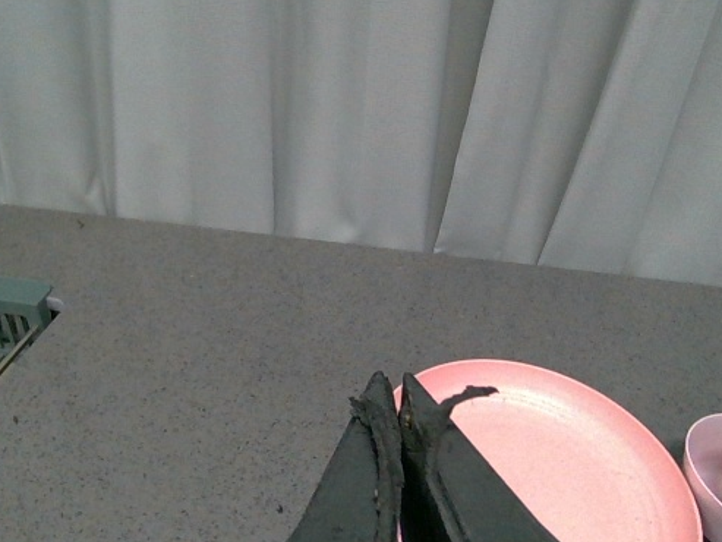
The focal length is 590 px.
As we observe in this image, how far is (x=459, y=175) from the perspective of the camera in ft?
2.25

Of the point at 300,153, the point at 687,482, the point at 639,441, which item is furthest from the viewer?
the point at 300,153

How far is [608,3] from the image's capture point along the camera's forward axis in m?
0.60

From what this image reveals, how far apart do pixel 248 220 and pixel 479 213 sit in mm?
289

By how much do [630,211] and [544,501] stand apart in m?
0.40

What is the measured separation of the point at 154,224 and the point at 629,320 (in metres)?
0.58

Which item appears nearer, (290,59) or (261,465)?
(261,465)

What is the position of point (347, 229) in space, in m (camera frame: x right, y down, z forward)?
(-0.018, -0.053, 0.749)

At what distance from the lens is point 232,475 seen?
0.42 meters

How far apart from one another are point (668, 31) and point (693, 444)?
1.282 ft

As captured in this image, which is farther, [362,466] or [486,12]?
[486,12]

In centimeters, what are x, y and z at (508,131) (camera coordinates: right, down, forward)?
(16.2, -15.3, 65.4)

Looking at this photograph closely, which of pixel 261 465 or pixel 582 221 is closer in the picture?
pixel 261 465

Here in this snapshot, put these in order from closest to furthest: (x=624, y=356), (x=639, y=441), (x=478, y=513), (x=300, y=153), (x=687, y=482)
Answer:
(x=478, y=513)
(x=687, y=482)
(x=639, y=441)
(x=624, y=356)
(x=300, y=153)

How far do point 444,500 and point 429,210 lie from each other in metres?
0.67

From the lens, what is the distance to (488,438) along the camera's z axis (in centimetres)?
47.0

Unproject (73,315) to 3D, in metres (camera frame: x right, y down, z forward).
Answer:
(-0.291, 0.045, 0.576)

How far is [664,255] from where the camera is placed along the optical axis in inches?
28.52

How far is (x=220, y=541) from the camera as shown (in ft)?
1.23

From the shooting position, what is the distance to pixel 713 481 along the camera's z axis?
44.8 cm

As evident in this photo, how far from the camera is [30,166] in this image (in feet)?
2.40

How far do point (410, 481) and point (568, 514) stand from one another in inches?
15.32

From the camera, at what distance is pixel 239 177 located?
0.72 metres
